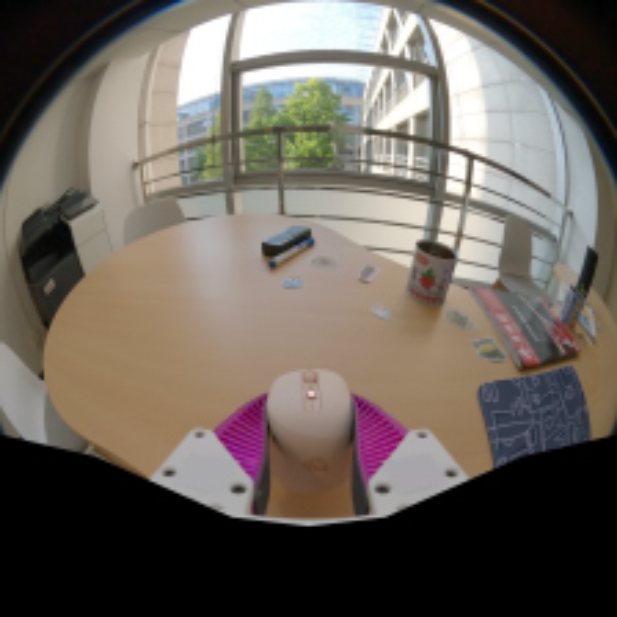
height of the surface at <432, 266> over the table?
0.068 metres.
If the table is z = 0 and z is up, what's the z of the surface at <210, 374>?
0.000 metres.
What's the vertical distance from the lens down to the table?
0.212 metres.
